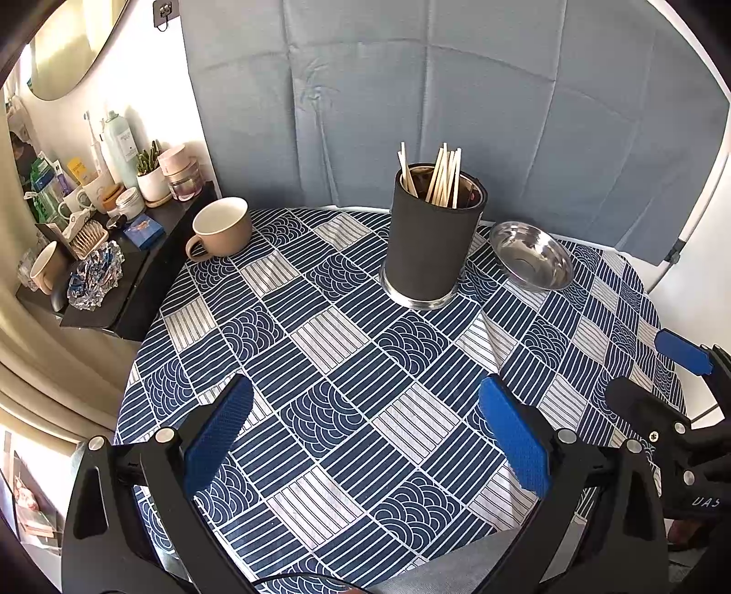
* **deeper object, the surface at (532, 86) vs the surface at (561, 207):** surface at (561, 207)
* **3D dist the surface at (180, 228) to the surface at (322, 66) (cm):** 35
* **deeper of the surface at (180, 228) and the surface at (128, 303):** surface at (180, 228)
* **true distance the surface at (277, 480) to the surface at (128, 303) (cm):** 31
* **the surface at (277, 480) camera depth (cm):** 24
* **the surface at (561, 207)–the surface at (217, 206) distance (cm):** 65
